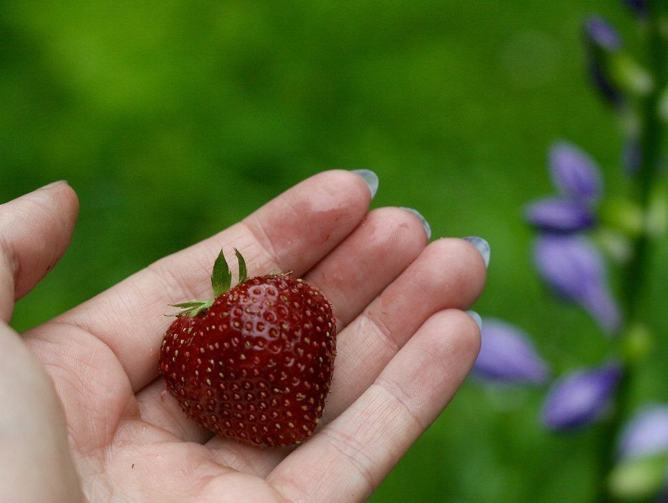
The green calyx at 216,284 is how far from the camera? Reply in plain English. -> The green calyx at 216,284 sits about 251 millimeters away.
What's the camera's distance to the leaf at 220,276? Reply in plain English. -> Looks like 250 millimeters.
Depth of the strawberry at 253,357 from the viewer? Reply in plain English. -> About 240 millimeters.
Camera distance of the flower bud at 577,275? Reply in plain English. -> Somewhere near 280 millimeters.
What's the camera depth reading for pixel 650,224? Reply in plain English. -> It's 255 millimeters away.
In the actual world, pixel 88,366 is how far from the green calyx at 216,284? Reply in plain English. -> It's about 33 millimeters.
